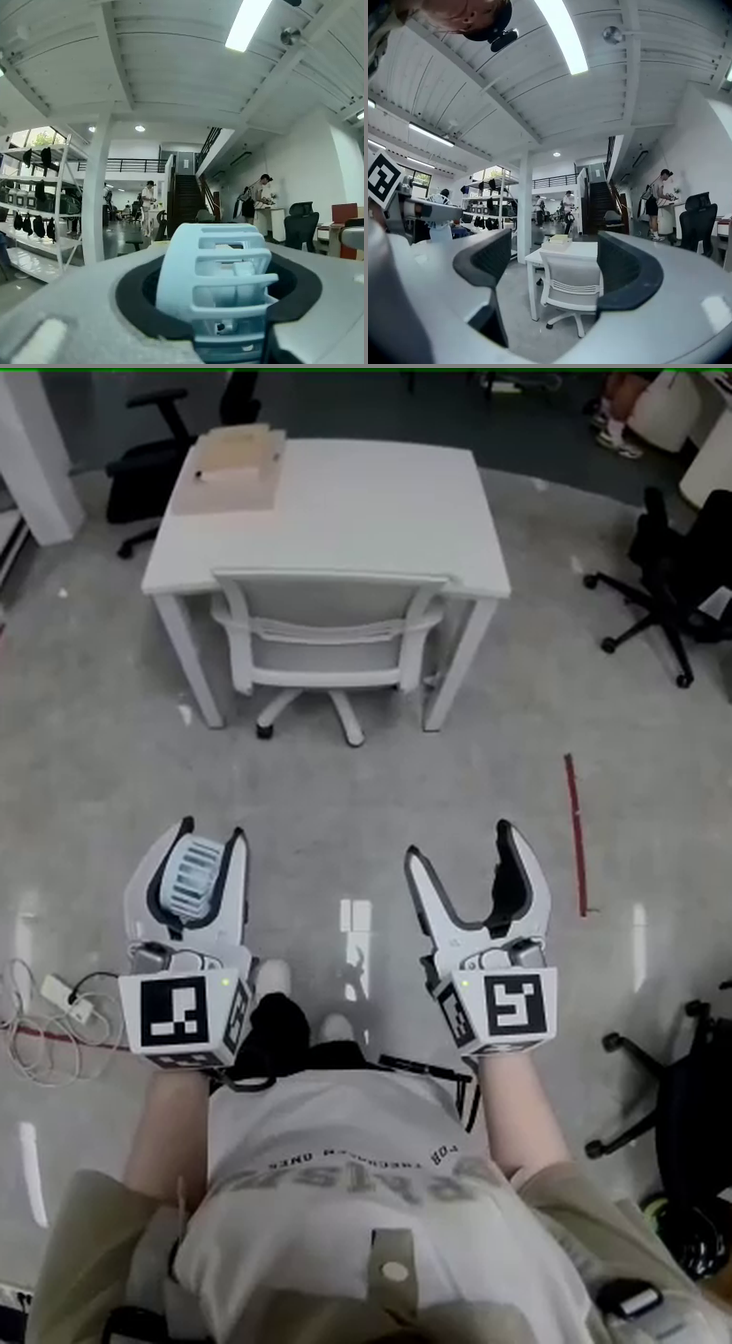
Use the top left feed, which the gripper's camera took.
**How far off is the spot at [220, 103] from whoever took this picture?**
2.04 metres

**Calculate the distance from the spot at [240, 83] to the spot at [311, 141].**
1.78 metres

**How far from the spot at [242, 118] is the spot at [220, 103]?**
0.52 metres

